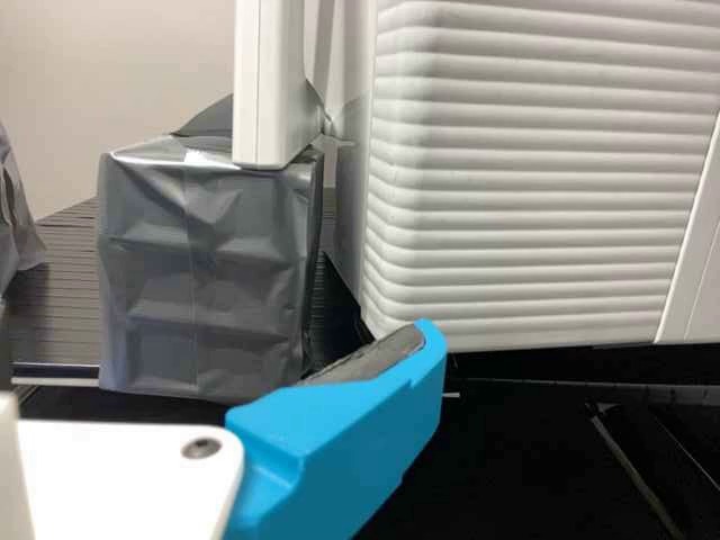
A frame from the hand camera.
(1) Find the ribbed white machine. Give the pixel, then the depth in cm.
Solution: <540, 169>, 18 cm
(2) The grey-taped block at <204, 282> is how far from the camera? Round it.
Solution: 21 cm
